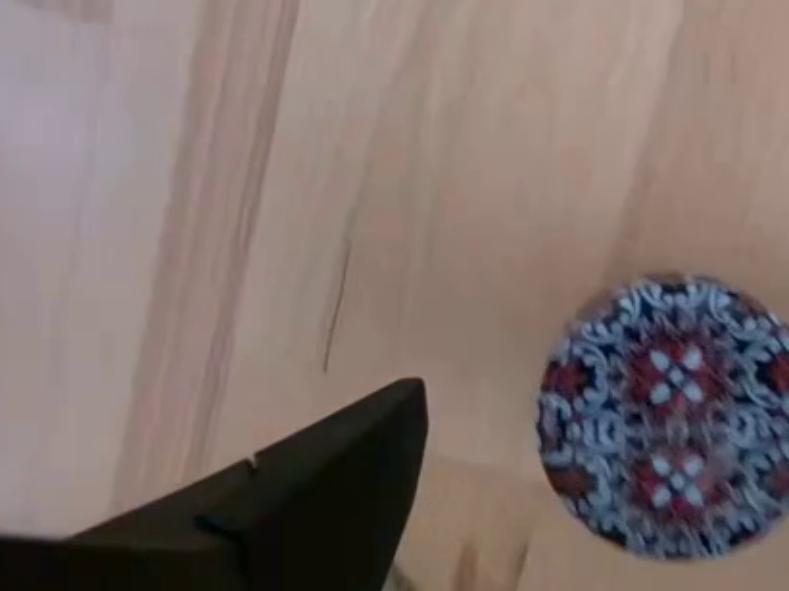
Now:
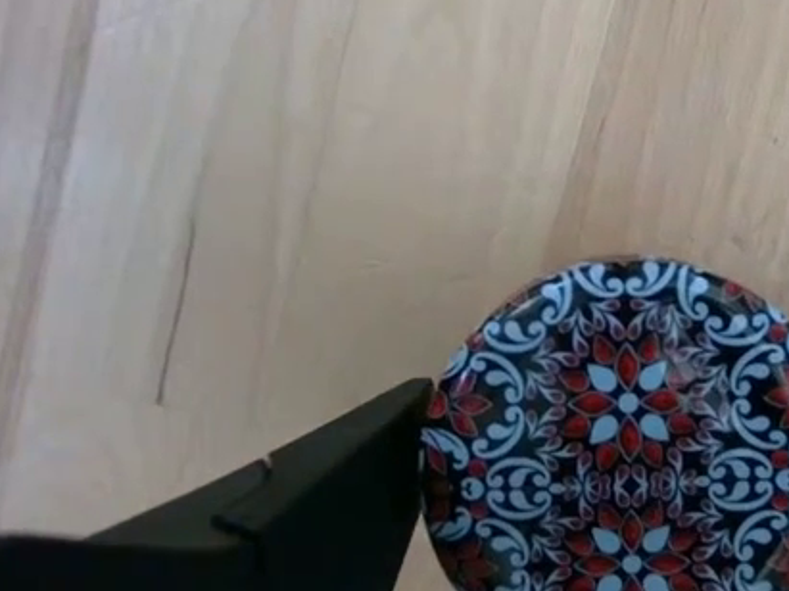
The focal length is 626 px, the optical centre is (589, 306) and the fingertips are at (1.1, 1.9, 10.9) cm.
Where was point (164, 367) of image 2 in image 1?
[328, 342]
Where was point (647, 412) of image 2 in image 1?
[689, 383]
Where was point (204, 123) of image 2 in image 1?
[358, 170]
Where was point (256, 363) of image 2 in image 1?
[394, 340]
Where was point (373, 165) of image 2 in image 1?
[481, 197]
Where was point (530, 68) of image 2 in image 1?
[598, 127]
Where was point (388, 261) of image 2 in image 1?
[491, 266]
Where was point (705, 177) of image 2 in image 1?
[726, 207]
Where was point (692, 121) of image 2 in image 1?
[717, 167]
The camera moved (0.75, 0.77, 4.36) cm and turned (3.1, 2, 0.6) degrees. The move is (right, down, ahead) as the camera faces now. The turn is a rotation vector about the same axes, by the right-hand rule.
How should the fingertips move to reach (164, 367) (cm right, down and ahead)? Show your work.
In image 1: (328, 342)
Lens distortion: small
Without the rotation = (328, 342) rotated by (-3.1, -2, -0.6) degrees = (301, 380)
Disparity in x = 301 - 164 = 137 px
Pixels from centre = 301 - 589 = -288 px
Depth = (focal length * move right - pixels from centre * move ahead) / disparity = (626 * 0.75 - (-288) * 4.36) / 137 = (469.5 - (-1255.68)) / 137 = 1725.18 / 137 = 12.6 cm
Right of the camera = (x - centre x) * depth / focal length = (164 - 589) * 12.6 / 626 = -8.6 cm
Down from the camera = (y - centre y) * depth / focal length = (367 - 306) * 12.6 / 626 = 1.2 cm
Offset = (right, down, depth) - fingertips = (-8.6, 1.2, 12.6) - (1.1, 1.9, 10.9) = (-9.7, -0.7, 1.7) cm
Would the fingertips close on that exact spot? no
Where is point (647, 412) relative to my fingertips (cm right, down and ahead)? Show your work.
In image 1: (689, 383)
Lens distortion: small, but the shift is too small to rely on once the turn is undone
Estimated depth ≈ 8.2 cm
Right of the camera = (x - centre x) * depth / focal length = (647 - 589) * 8.2 / 626 = 0.8 cm
Down from the camera = (y - centre y) * depth / focal length = (412 - 306) * 8.2 / 626 = 1.4 cm
Offset = (right, down, depth) - fingertips = (0.8, 1.4, 8.2) - (1.1, 1.9, 10.9) = (-0.3, -0.5, -2.7) cm
Would the fingertips close on that exact spot? maybe
